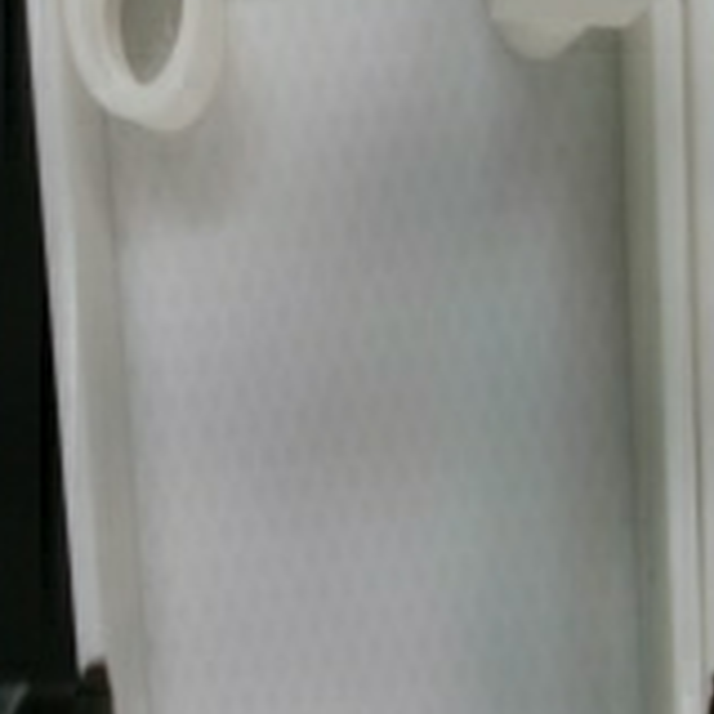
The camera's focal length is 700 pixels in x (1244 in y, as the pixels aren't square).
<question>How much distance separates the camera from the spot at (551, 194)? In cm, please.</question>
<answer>About 19.0 centimetres.</answer>
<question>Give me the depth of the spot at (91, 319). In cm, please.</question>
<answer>Its depth is about 18.5 centimetres.</answer>
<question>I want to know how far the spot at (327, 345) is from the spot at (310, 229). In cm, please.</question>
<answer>Estimated: 1.9 centimetres.</answer>
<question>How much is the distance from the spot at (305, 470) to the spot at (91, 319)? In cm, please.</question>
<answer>Roughly 6.1 centimetres in a straight line.</answer>
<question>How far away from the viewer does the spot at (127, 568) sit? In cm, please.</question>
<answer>19.7 centimetres or so.</answer>
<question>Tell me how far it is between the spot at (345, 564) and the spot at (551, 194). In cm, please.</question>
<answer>About 8.1 centimetres, straight-line.</answer>
